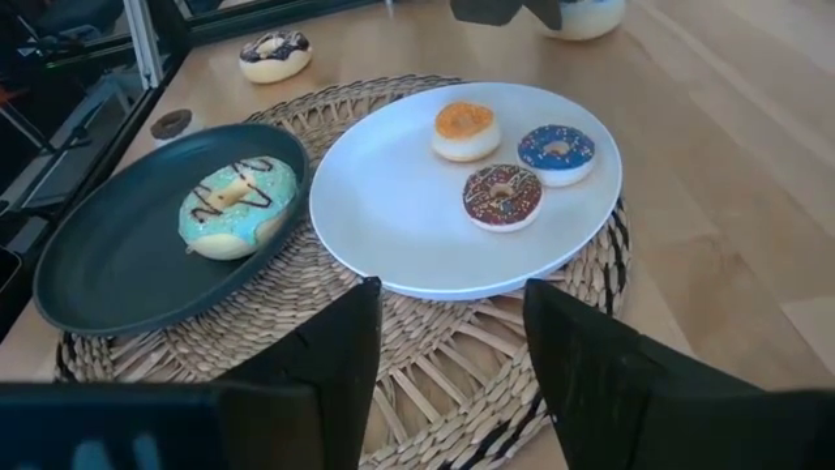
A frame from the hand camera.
What's the distance between the gripper's fingertips and the orange mini donut @ 467,135? Answer in a sentence. The distance separating the orange mini donut @ 467,135 from the fingertips is 20.4 cm.
Question for the scene: gripper goes 30 cm ahead in its facing direction — is the white plate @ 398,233 still beyond it? No
tool tip to the chocolate donut @ 502,188, distance please
Answer in a sentence. The separation between the fingertips and the chocolate donut @ 502,188 measures 16.4 cm.
Left or right: which way must the jaws travel to line up with the white plate? Answer in a sentence. Compared with the jaws, the white plate is off to the left.
